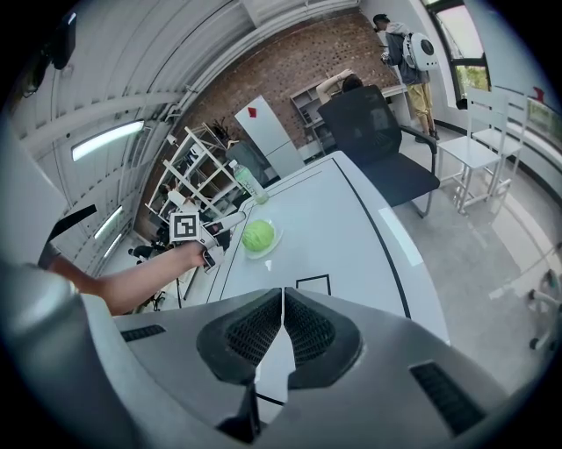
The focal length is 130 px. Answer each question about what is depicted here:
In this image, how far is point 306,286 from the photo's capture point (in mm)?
230

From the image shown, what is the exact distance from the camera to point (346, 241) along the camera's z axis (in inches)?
9.49

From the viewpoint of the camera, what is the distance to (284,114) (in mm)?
2039

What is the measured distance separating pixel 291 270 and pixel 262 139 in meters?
2.229

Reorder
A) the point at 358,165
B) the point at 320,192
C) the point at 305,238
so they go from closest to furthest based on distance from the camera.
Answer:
1. the point at 305,238
2. the point at 320,192
3. the point at 358,165

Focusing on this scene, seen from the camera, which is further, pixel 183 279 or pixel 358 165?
pixel 183 279

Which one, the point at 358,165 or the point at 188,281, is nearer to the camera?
the point at 358,165

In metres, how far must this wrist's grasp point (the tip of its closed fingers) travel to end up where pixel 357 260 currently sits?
0.167

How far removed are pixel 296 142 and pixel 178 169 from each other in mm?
2836

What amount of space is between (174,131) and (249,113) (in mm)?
2089

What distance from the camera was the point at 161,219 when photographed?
3.736m

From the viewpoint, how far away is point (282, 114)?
80.34 inches

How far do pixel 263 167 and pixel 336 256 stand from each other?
2.805 meters

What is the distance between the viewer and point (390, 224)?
201 mm

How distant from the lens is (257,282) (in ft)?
0.984

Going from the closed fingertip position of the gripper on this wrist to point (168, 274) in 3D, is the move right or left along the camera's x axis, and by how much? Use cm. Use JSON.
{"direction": "left", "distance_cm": 25.9}

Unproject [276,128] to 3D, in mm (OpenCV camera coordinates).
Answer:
(-99, -1491, 1781)

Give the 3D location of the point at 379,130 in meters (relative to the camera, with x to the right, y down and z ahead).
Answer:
(0.659, -0.643, 0.663)

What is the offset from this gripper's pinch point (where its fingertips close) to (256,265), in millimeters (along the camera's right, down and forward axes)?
(-62, 56, 237)

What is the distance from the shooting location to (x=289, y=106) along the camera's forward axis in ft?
6.345

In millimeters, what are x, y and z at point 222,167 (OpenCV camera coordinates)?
(-1107, -1069, 2213)

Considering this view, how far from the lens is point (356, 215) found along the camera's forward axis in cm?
26.4

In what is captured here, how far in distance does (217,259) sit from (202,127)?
3.067 metres

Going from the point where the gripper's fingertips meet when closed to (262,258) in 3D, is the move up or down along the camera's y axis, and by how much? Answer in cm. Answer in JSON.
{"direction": "down", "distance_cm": 3.7}

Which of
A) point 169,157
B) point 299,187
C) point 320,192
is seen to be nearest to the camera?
point 320,192

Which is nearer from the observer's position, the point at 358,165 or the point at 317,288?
the point at 317,288

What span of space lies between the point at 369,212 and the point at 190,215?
1.290 ft
